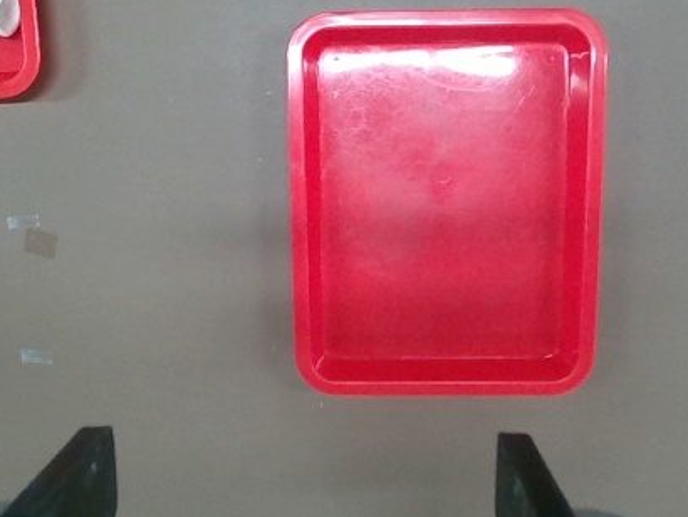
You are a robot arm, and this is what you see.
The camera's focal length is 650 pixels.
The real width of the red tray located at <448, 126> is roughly 25.9 cm.
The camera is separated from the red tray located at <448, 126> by 56.8 cm.
